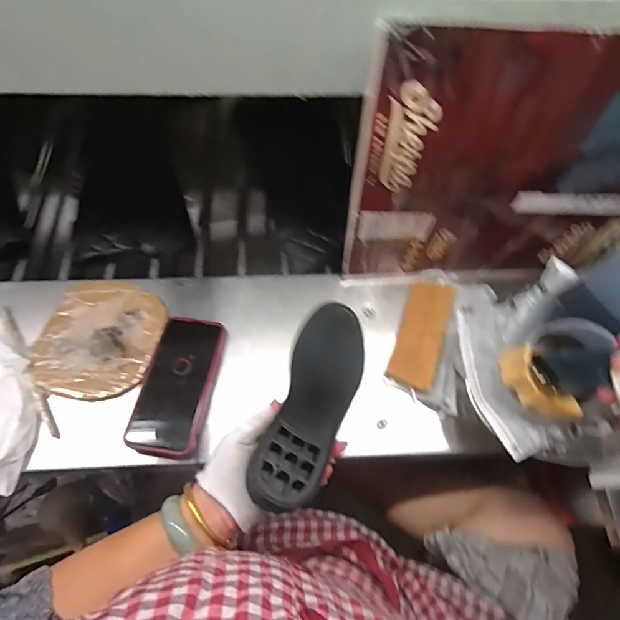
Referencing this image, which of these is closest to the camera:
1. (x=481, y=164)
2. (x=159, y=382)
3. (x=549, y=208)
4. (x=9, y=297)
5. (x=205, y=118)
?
(x=481, y=164)

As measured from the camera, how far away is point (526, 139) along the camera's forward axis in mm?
366

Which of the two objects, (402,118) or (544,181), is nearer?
(402,118)

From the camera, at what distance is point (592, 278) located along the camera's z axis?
401 mm

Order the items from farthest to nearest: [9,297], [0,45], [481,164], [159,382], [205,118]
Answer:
[205,118], [9,297], [159,382], [481,164], [0,45]

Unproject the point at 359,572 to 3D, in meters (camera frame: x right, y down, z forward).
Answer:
(0.056, 0.294, 0.465)

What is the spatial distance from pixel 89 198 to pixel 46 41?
1.185 ft

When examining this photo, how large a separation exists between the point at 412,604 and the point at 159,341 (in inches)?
17.28

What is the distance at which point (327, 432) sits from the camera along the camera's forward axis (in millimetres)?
423

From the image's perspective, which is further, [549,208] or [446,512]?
[446,512]

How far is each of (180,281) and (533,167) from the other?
45.5cm

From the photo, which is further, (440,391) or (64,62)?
(440,391)

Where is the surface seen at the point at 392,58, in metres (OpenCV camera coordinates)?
(0.062, -0.191, 0.310)

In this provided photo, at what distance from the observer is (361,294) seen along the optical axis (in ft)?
1.954

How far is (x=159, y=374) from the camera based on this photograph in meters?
0.492

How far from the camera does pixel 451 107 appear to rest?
34.5 cm

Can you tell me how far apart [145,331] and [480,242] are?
1.427ft

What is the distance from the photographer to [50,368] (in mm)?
504

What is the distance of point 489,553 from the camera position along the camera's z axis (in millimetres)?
511

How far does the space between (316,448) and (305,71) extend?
0.341 meters

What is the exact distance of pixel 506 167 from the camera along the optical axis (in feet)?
1.281

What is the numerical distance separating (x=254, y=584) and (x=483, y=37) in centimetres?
42.0

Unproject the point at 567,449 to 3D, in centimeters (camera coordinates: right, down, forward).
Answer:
(27.5, 14.8, 43.4)
